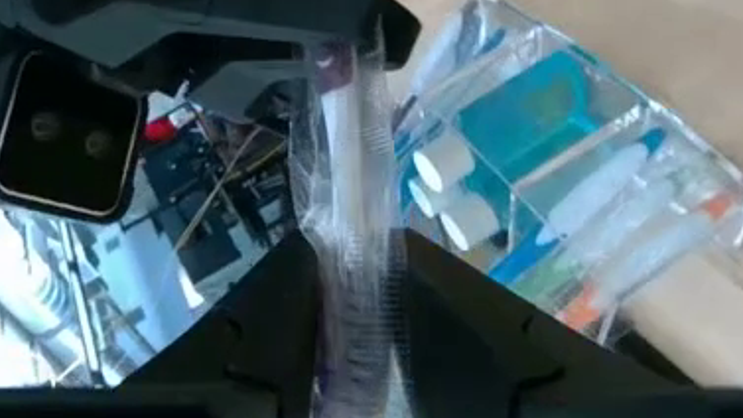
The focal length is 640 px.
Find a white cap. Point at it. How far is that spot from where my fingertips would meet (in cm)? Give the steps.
Where the fingertips would meet: pixel (347, 250), depth ≈ 11.0 cm
White cap: pixel (470, 219), depth ≈ 30.6 cm
Ahead = object depth - fingertip depth = 30.6 - 11.0 = 19.6 cm
Right of the fingertips ≈ 7.7 cm
Down from the fingertips ≈ 2.0 cm
Distance = √(ahead² + right² + down²) = √(19.6² + 7.7² + 2.0²) = 21.2 cm
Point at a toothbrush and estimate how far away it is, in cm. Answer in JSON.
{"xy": [609, 178], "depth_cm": 26.8}
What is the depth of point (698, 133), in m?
0.266
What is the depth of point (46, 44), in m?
0.180
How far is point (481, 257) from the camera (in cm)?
30.6
